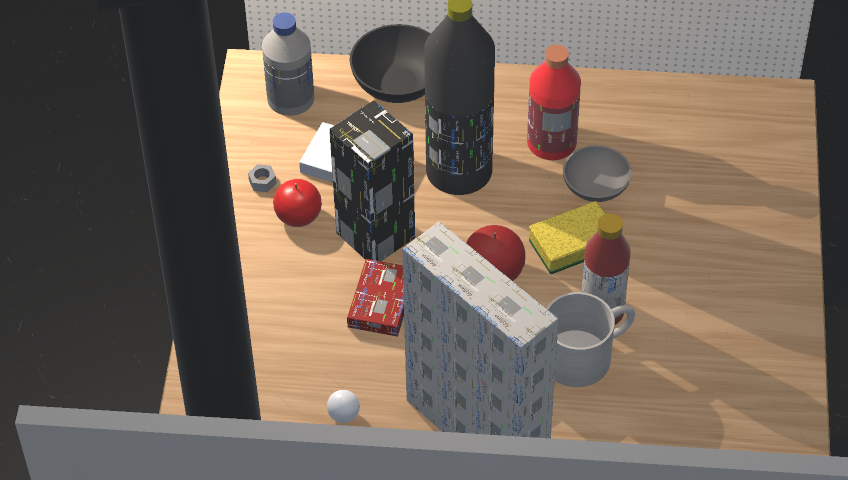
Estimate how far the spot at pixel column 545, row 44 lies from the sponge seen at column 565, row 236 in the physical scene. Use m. 0.56
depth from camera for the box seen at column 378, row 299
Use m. 2.71
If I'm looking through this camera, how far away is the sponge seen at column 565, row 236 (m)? 2.76
